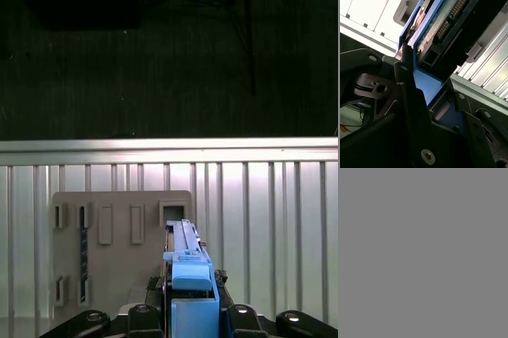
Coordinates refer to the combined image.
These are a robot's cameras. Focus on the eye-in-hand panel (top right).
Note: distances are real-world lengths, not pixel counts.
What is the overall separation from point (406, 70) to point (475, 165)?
6.4 centimetres

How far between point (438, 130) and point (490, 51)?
0.388 meters

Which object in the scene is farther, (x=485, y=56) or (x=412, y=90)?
(x=485, y=56)

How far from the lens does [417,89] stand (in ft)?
0.333

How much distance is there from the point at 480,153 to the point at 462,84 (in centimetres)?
40.6

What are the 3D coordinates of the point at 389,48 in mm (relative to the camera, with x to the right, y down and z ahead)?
(-79, -81, 421)

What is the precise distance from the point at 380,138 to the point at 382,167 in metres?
0.012

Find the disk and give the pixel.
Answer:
(447, 14)

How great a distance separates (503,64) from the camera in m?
0.460

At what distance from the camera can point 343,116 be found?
137.1 centimetres

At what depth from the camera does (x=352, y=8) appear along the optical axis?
0.371m

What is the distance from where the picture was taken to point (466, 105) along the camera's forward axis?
0.126 m

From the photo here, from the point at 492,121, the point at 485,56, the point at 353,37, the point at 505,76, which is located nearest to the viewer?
the point at 492,121

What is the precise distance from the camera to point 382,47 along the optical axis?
41.9 cm

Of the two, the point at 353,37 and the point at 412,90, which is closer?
the point at 412,90

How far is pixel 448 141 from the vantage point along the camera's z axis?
90mm

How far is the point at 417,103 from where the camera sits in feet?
0.303

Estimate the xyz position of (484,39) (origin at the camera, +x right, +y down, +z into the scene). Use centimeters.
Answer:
(12.8, -9.6, 41.2)
